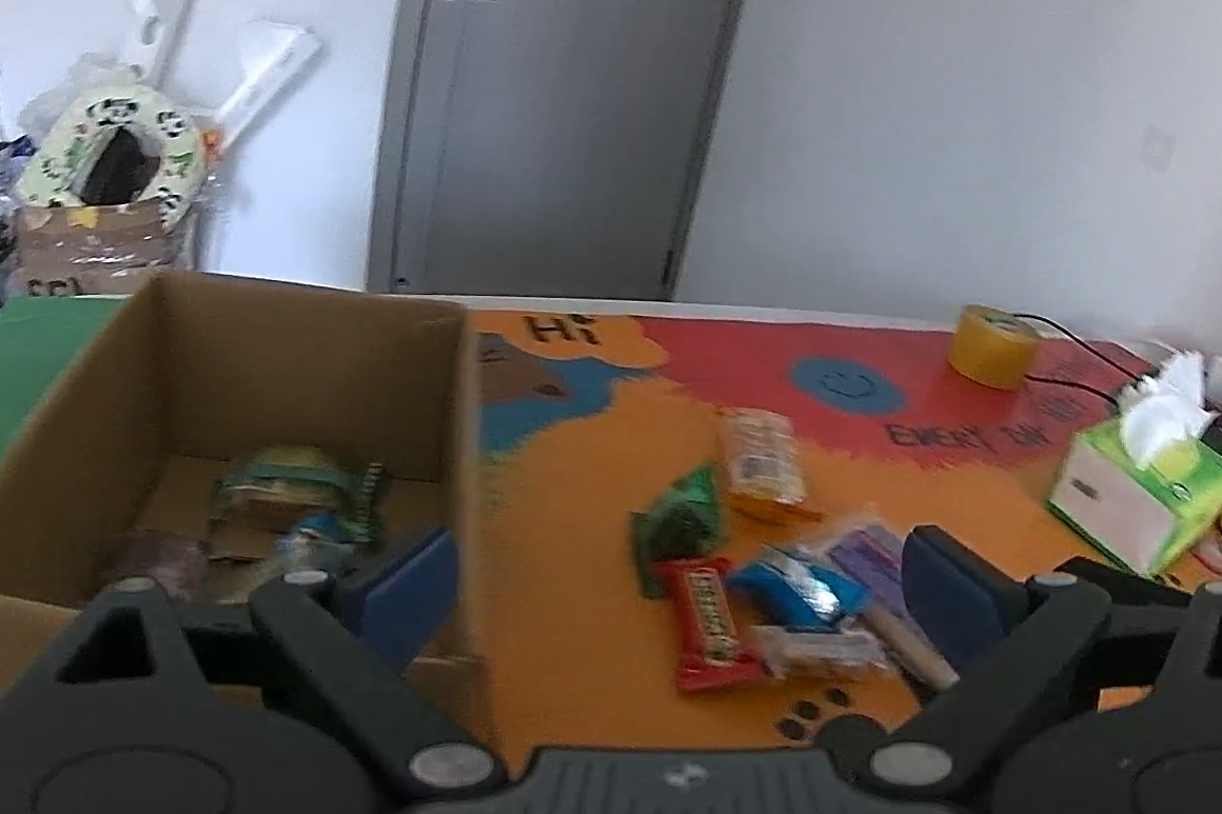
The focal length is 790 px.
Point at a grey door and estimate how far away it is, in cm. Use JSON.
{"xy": [607, 70], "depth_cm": 192.6}
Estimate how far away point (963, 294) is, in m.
1.24
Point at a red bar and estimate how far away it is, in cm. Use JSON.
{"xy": [709, 622], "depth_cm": 30.9}
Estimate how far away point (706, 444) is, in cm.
47.4
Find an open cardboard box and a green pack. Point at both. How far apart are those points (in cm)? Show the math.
Open cardboard box: at (196, 385), depth ≈ 31.4 cm
Green pack: at (681, 522), depth ≈ 34.5 cm
Difference in the image plane ≈ 23.4 cm
Depth difference = 34.5 - 31.4 = 3.1 cm
Distance = √(difference in the image plane² + depth difference²) = √(23.4² + 3.1²) = 23.6 cm
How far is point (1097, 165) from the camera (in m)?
0.98
